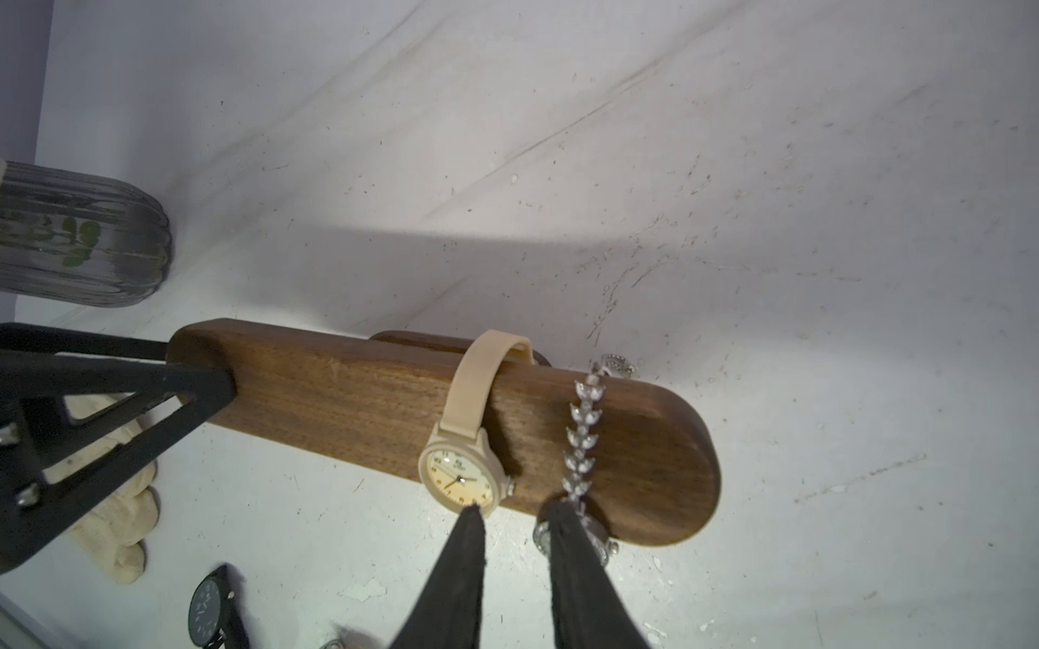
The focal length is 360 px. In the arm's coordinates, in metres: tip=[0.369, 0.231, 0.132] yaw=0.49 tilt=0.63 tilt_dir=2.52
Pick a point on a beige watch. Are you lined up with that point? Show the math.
Beige watch: pixel (458, 475)
Going straight down, the gripper lands at: (543, 484)
Gap right in the picture ~ -0.030 m
Gap up in the picture ~ 0.001 m
Picture right, in the arm's axes = (cos(yaw), sin(yaw)) = (cos(0.49), sin(0.49)) = (0.882, 0.471)
Picture up, in the arm's axes = (-sin(yaw), cos(yaw)) = (-0.471, 0.882)
Move = gap right * picture right + gap up * picture up = -0.030 * (0.882, 0.471) + 0.001 * (-0.471, 0.882) = (-0.027, -0.013) m
Target = tip + move = (0.369, 0.231) + (-0.027, -0.013) = (0.342, 0.218) m
Length of the move = sqrt((-0.027)**2 + (-0.013)**2) = 0.030 m
Lined up (within 0.02 m)? 0.030 >= 0.02, so no
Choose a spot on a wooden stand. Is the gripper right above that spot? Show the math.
Wooden stand: pixel (348, 405)
Going straight down, the gripper lands at: (543, 484)
Gap right in the picture ~ -0.083 m
Gap up in the picture ~ 0.021 m
Picture right, in the arm's axes = (cos(yaw), sin(yaw)) = (cos(0.49), sin(0.49)) = (0.882, 0.471)
Picture up, in the arm's axes = (-sin(yaw), cos(yaw)) = (-0.471, 0.882)
Move = gap right * picture right + gap up * picture up = -0.083 * (0.882, 0.471) + 0.021 * (-0.471, 0.882) = (-0.083, -0.021) m
Target = tip + move = (0.369, 0.231) + (-0.083, -0.021) = (0.286, 0.210) m
Length of the move = sqrt((-0.083)**2 + (-0.021)**2) = 0.086 m
Lined up (within 0.02 m)? 0.086 >= 0.02, so no
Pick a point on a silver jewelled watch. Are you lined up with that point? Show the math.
Silver jewelled watch: pixel (582, 443)
Going straight down, the gripper lands at: (543, 484)
Gap right in the picture ~ 0.014 m
Gap up in the picture ~ 0.015 m
Picture right, in the arm's axes = (cos(yaw), sin(yaw)) = (cos(0.49), sin(0.49)) = (0.882, 0.471)
Picture up, in the arm's axes = (-sin(yaw), cos(yaw)) = (-0.471, 0.882)
Move = gap right * picture right + gap up * picture up = 0.014 * (0.882, 0.471) + 0.015 * (-0.471, 0.882) = (0.005, 0.020) m
Target = tip + move = (0.369, 0.231) + (0.005, 0.020) = (0.374, 0.251) m
Length of the move = sqrt(0.005**2 + 0.020**2) = 0.021 m
Lined up (within 0.02 m)? 0.021 >= 0.02, so no
